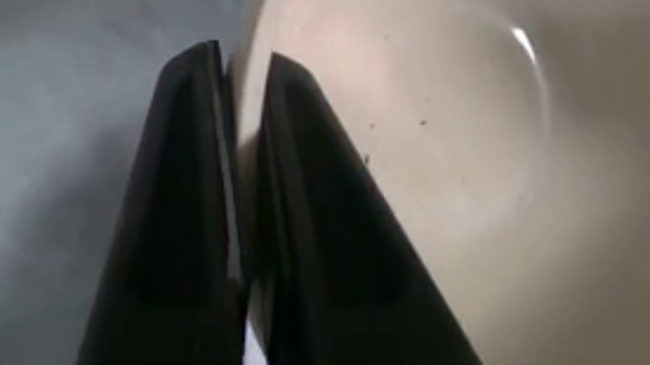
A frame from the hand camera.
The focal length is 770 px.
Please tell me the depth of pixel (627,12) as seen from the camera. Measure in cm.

18.0cm

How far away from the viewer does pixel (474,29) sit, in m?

0.180m

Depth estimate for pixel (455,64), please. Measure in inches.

7.1in

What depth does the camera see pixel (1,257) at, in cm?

65.7cm

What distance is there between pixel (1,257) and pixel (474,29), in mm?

585mm

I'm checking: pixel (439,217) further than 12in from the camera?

No

